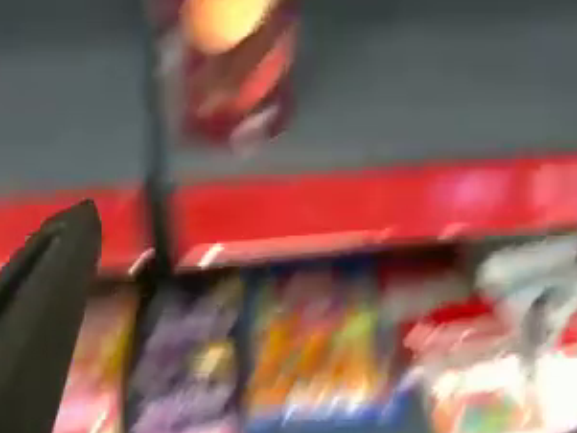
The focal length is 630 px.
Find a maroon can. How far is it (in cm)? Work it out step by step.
Location: (234, 33)
Opposite edges: (175, 22), (296, 22)
Apparent size = 296 - 175 = 121 px
Physical size: about 5.7 cm
Distance = focal length * physical size / apparent size = 630 * 5.7 / 121 = 29.7 cm
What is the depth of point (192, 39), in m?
0.287
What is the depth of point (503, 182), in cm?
33.5
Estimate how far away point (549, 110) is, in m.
0.366
